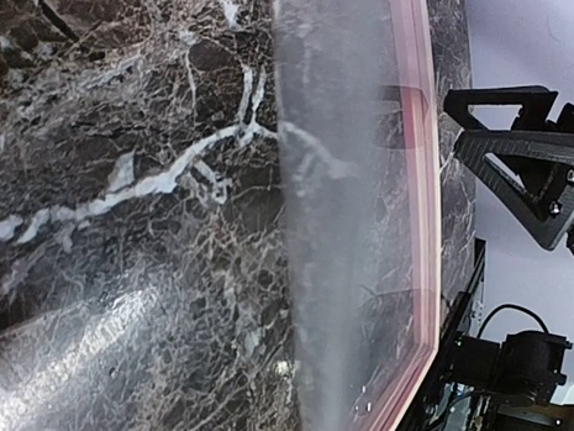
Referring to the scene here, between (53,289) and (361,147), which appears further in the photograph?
(361,147)

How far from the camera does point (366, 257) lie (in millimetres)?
264

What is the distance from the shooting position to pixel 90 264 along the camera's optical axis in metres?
0.115

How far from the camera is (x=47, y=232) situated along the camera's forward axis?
4.04 inches

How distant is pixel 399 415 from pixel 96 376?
0.285 m

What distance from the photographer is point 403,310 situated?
0.337 metres

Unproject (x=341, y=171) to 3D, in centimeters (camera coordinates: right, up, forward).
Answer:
(2.9, 2.4, 22.5)

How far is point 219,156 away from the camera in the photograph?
0.502ft

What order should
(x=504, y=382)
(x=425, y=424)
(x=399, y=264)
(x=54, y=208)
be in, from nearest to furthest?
(x=54, y=208)
(x=399, y=264)
(x=504, y=382)
(x=425, y=424)

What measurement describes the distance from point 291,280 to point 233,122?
82 millimetres

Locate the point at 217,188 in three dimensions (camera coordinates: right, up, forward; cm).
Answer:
(-2.5, 1.0, 15.4)

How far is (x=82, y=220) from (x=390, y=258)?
23.2 centimetres

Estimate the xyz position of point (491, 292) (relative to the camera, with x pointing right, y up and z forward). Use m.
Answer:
(0.349, -0.127, 0.655)

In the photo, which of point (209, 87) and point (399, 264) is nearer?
point (209, 87)

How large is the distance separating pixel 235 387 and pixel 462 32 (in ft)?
1.382

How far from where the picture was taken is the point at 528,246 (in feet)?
1.898

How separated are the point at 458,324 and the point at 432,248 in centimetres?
21.2

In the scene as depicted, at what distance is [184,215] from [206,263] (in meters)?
0.022

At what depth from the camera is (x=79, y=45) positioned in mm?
103

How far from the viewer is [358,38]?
8.84 inches

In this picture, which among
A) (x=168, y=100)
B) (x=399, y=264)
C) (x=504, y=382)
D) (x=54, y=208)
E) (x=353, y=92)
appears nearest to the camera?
(x=54, y=208)

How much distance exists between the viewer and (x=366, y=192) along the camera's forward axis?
0.830ft

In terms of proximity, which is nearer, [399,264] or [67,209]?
[67,209]
